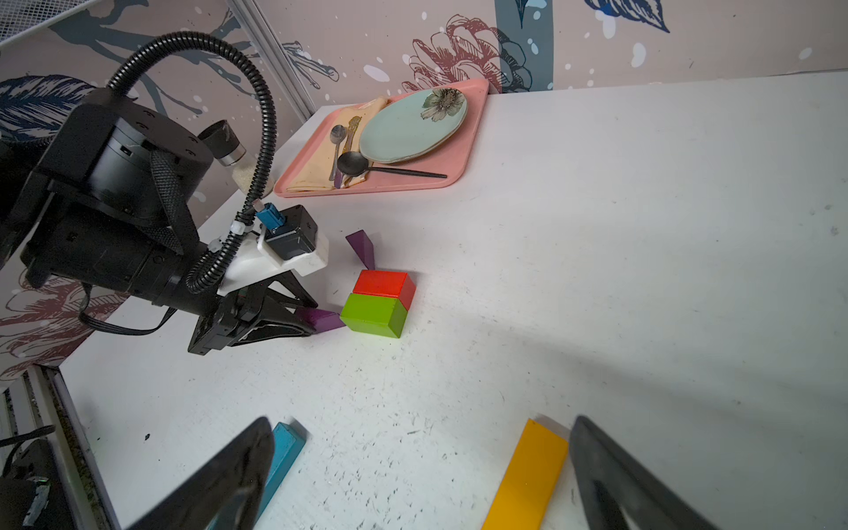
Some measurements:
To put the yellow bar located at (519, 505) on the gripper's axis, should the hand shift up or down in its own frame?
down

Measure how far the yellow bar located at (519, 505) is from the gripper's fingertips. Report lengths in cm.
15.0 centimetres

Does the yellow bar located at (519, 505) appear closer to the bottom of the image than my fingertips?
yes

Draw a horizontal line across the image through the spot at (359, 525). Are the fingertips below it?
no

